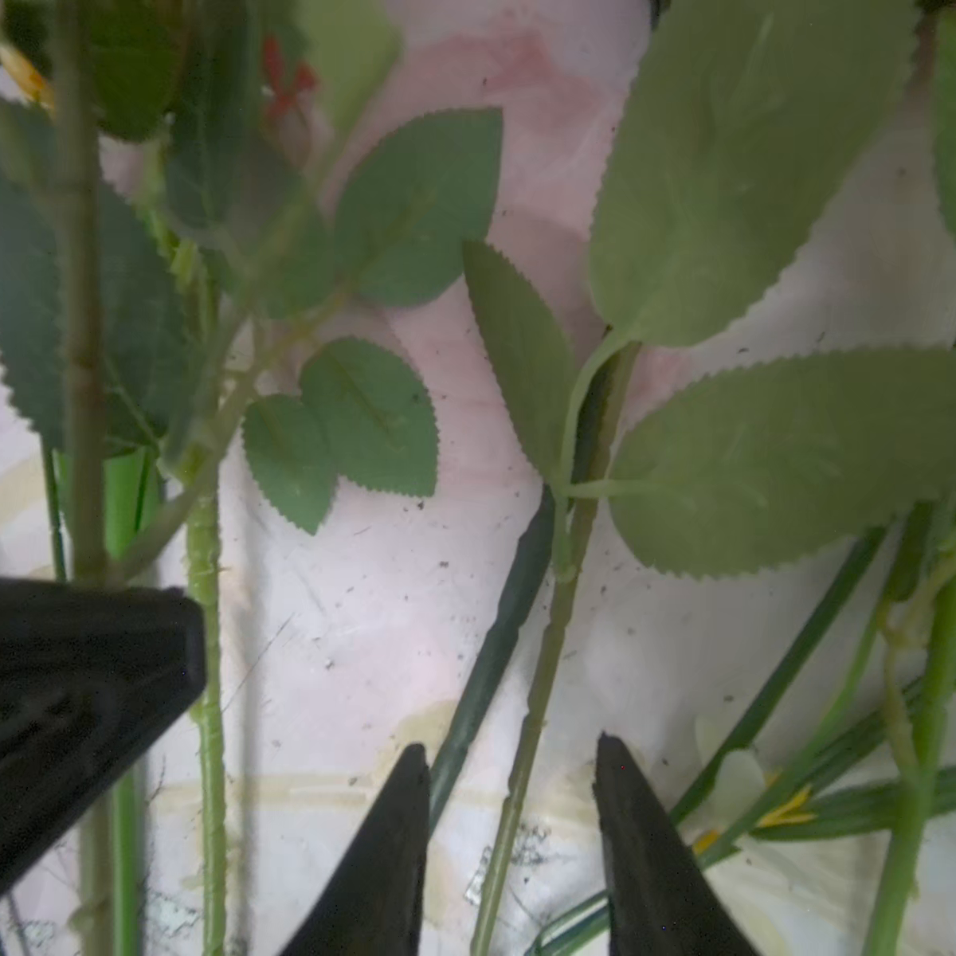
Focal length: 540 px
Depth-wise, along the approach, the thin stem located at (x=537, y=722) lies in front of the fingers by 2.5 centimetres.
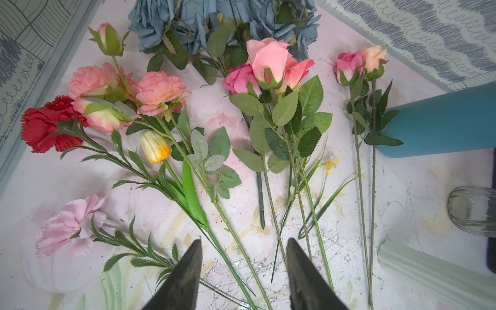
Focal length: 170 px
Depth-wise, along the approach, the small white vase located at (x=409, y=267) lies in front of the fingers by 12.0 centimetres.
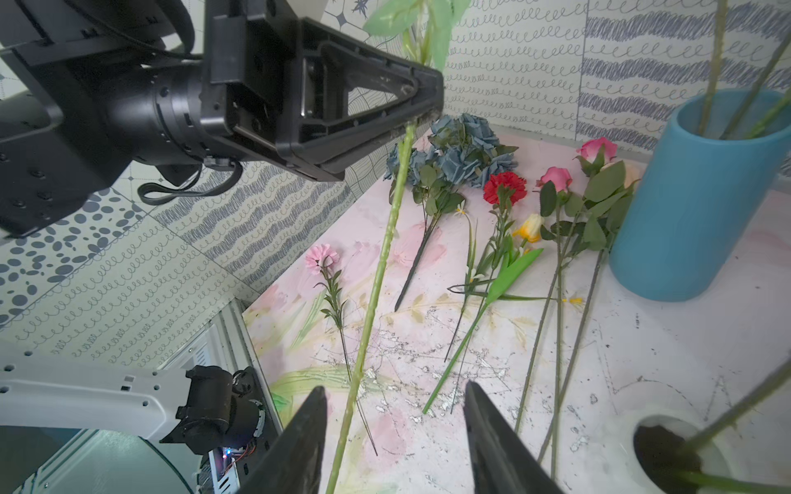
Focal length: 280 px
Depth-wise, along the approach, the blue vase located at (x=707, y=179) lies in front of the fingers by 16.3 centimetres.
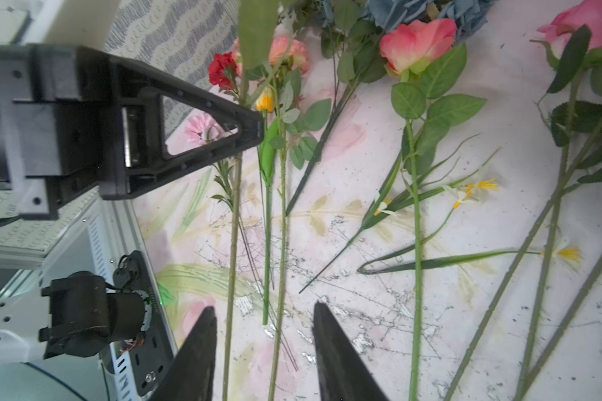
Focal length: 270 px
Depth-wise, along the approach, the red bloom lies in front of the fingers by 44.2 centimetres.
